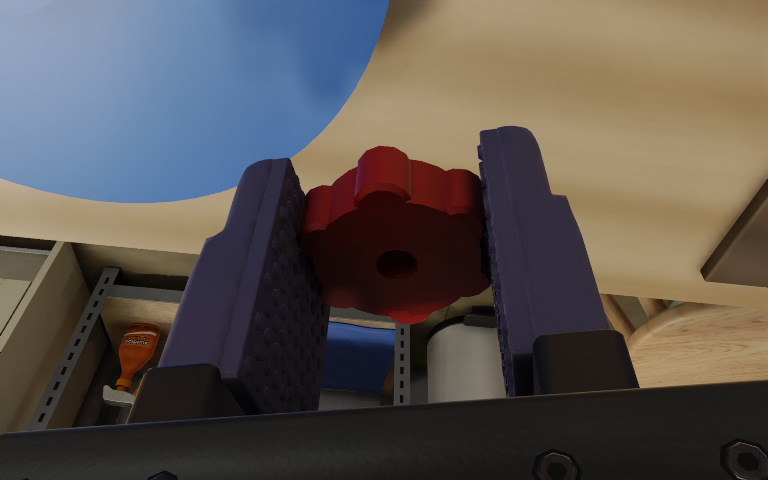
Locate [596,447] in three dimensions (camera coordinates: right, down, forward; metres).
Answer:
(0.022, 0.021, 0.060)

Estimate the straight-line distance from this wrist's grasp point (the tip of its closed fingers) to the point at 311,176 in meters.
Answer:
0.133

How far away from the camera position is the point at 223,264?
0.327ft

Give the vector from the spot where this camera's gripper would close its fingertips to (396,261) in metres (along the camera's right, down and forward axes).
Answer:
(0.000, 0.011, -0.005)

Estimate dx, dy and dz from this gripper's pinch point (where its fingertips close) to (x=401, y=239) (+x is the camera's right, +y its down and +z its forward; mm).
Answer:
(0, 6, -17)

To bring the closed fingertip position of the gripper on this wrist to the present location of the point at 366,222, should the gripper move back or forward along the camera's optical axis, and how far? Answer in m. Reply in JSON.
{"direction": "back", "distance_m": 0.020}

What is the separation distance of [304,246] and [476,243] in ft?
0.111

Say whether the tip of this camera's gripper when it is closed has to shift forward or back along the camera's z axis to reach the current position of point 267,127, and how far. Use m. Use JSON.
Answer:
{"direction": "forward", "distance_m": 0.044}

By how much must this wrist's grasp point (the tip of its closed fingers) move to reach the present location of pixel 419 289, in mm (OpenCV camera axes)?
(4, 17, -7)

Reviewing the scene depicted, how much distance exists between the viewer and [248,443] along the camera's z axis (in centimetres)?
6.8

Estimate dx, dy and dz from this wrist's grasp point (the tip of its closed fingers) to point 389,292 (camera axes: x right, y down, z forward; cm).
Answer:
(-0.2, 1.7, -0.6)

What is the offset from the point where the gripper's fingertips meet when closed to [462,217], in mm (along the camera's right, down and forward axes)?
(11, 2, -21)

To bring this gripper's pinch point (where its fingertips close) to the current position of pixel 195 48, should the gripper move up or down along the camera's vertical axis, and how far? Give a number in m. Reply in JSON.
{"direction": "up", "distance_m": 0.045}

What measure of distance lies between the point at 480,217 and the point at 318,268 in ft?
0.114

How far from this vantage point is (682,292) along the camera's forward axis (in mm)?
305

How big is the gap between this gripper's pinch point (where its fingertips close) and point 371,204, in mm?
24

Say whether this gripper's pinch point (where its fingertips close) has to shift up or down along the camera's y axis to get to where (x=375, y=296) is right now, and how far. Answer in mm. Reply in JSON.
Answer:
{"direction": "down", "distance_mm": 18}

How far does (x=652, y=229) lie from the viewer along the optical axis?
0.900 ft

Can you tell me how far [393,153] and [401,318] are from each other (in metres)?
0.039

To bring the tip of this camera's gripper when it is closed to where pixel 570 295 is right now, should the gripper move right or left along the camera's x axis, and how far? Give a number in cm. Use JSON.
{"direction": "right", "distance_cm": 2.3}
